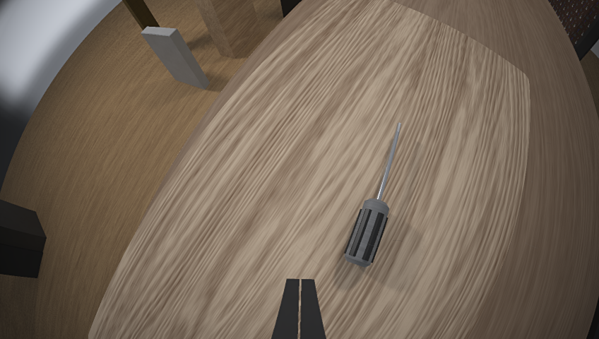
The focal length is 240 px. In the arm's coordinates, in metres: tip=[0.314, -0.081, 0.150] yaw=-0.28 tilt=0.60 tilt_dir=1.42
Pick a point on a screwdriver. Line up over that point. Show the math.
Screwdriver: at (371, 222)
Spot straight below the gripper: (309, 272)
Offset right in the image ~ 0.045 m
Offset up in the image ~ 0.038 m
Image right, in the arm's axes = (cos(yaw), sin(yaw)) = (cos(-0.28), sin(-0.28)) = (0.961, -0.276)
Image up, in the arm's axes = (-sin(yaw), cos(yaw)) = (0.276, 0.961)
Move = offset right * image right + offset up * image up = 0.045 * (0.961, -0.276) + 0.038 * (0.276, 0.961) = (0.054, 0.024) m
Goal = tip + move = (0.314, -0.081) + (0.054, 0.024) = (0.368, -0.057) m
Length of the move = sqrt(0.054**2 + 0.024**2) = 0.059 m
Lined up before the move (within 0.02 m)? 0.059 >= 0.02, so no
